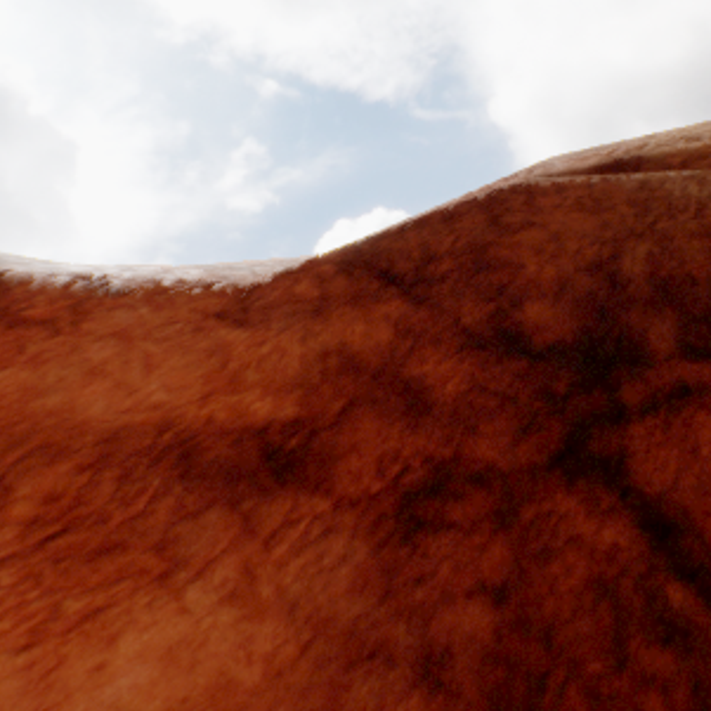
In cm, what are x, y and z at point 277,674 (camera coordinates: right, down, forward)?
(-23, 97, 267)

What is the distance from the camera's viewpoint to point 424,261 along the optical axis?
360cm

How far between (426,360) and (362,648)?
116 centimetres

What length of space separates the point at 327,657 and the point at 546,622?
737 millimetres

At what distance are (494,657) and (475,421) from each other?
38.1 inches

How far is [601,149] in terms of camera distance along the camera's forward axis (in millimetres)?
3865

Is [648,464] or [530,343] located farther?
[530,343]

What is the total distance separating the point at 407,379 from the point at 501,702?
132cm

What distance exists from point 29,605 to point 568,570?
5.60 ft

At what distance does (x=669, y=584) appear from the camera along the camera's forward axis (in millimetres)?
2388

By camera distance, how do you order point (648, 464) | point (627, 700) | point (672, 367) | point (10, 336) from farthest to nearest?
point (10, 336) → point (672, 367) → point (648, 464) → point (627, 700)

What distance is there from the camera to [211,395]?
3299 mm

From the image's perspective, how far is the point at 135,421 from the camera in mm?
3169

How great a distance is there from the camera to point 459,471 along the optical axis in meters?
3.10

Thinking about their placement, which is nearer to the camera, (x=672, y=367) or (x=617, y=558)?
(x=617, y=558)

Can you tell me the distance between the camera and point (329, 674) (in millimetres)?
2704

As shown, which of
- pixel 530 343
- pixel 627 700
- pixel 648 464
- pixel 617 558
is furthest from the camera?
pixel 530 343

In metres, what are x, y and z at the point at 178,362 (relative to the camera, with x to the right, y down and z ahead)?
(-0.76, 0.00, 3.43)

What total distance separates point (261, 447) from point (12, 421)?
3.20ft

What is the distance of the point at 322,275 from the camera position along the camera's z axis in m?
3.69

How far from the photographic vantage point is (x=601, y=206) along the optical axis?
11.1ft

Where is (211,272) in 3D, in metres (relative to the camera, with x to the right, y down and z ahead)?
(-0.77, -0.47, 4.16)

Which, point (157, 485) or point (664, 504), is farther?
point (157, 485)
